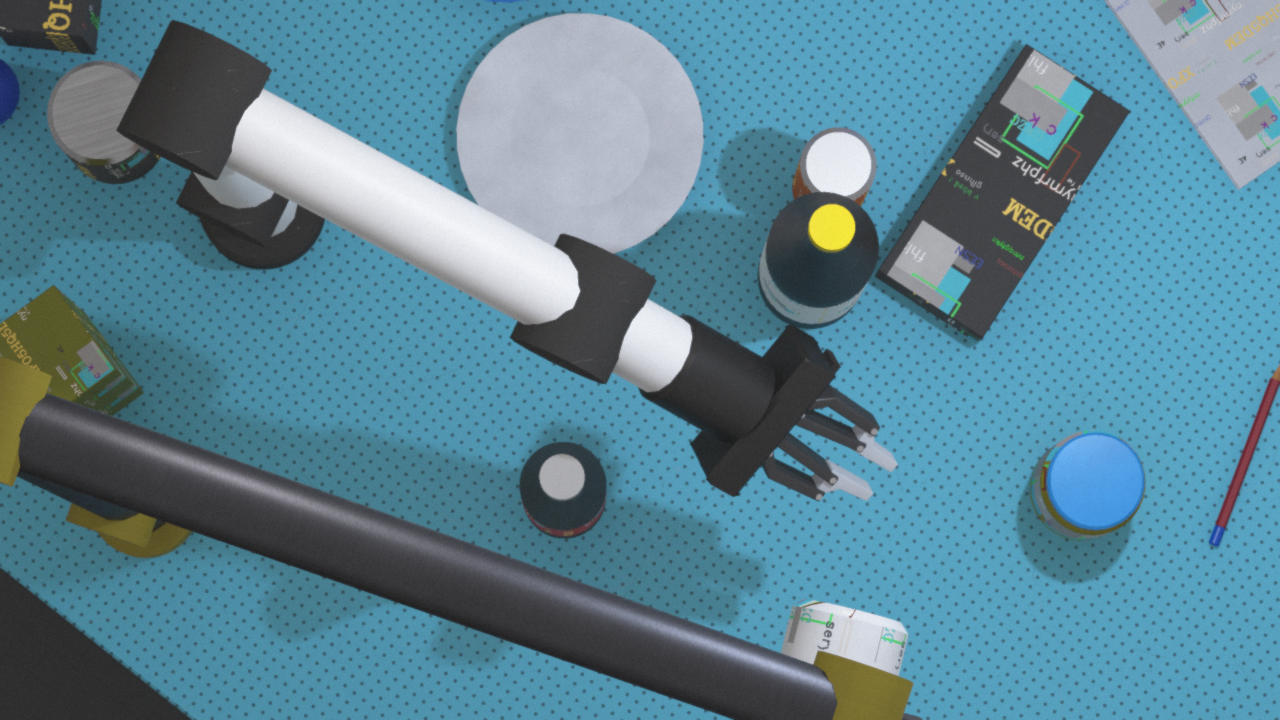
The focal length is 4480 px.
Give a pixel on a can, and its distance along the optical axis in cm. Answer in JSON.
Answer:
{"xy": [95, 120], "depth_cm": 312.5}

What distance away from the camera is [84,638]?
4095 mm

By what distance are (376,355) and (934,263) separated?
1.330 feet

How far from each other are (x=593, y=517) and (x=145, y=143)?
1.711ft

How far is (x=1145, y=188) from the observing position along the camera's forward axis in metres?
3.24

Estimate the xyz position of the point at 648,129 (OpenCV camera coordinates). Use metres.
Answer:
(0.006, -0.166, 3.235)

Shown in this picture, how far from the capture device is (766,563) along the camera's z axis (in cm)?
321.2

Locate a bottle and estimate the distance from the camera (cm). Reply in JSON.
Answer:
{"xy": [563, 490], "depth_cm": 298.4}

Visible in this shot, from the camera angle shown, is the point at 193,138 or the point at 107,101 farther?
the point at 107,101

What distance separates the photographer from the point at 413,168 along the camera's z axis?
323.5 centimetres

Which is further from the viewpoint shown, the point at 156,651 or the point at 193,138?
the point at 156,651

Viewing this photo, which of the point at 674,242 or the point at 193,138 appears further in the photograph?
the point at 674,242

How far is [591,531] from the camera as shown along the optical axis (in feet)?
10.54

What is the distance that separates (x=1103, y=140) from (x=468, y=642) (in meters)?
0.58

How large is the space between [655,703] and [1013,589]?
0.883 feet

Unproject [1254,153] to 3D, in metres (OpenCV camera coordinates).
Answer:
(0.443, -0.149, 3.233)

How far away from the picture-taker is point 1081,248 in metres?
3.23

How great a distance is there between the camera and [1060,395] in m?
3.23

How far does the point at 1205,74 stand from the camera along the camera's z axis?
3237 mm
